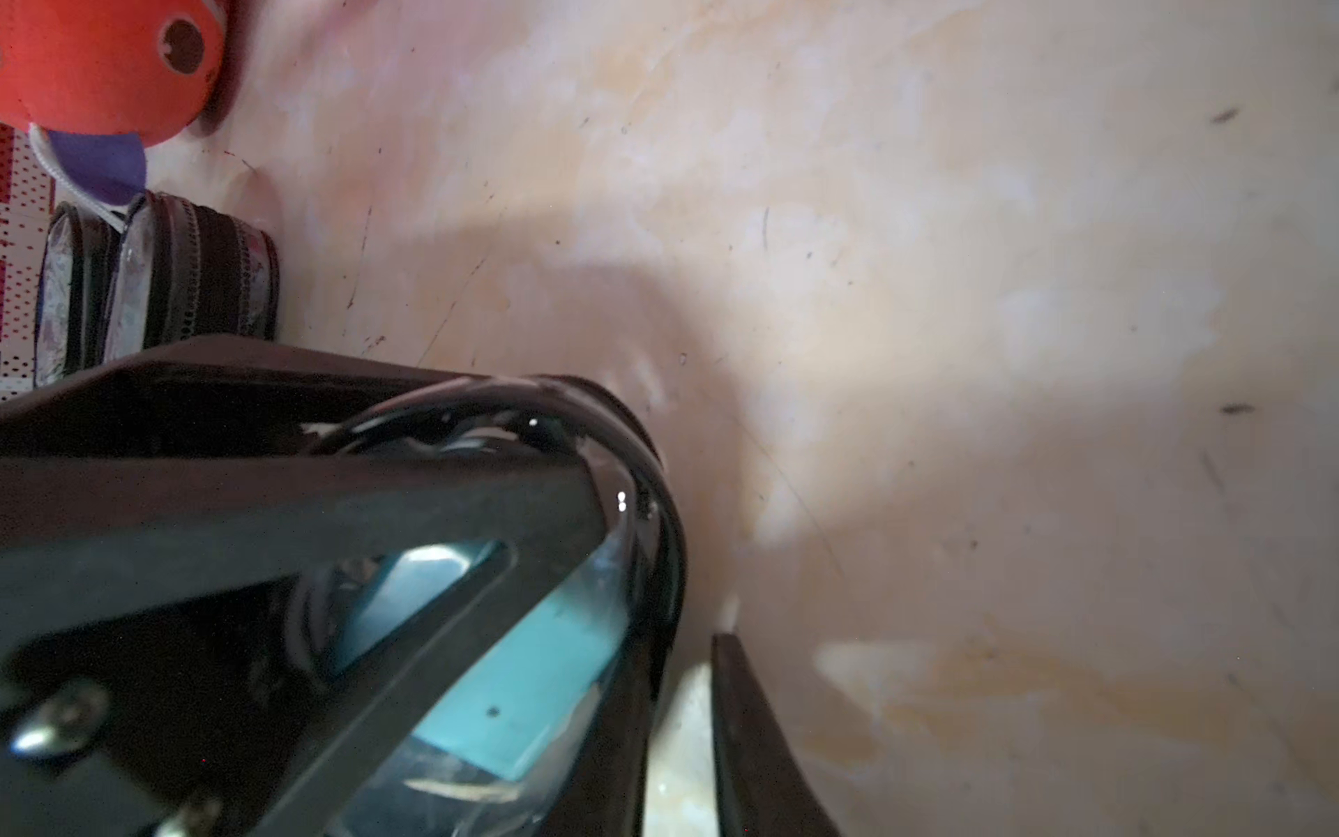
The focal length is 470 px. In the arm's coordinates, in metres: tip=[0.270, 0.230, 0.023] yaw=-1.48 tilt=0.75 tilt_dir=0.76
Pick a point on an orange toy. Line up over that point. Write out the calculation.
Orange toy: pixel (155, 74)
Spot straight below the gripper: (707, 654)
Offset right in the picture ≈ -0.244 m
Offset up in the picture ≈ 0.196 m
Picture right, in the arm's axes = (cos(yaw), sin(yaw)) = (cos(-1.48), sin(-1.48)) = (0.091, -0.996)
Picture up, in the arm's axes = (-sin(yaw), cos(yaw)) = (0.996, 0.091)
Move = offset right × picture right + offset up × picture up = -0.244 × (0.091, -0.996) + 0.196 × (0.996, 0.091) = (0.173, 0.261) m
New position = tip + move = (0.270, 0.230) + (0.173, 0.261) = (0.443, 0.491) m
Distance to move = √(0.173² + 0.261²) = 0.313 m
Already lined up (within 0.02 m)? 0.313 ≥ 0.02, so no
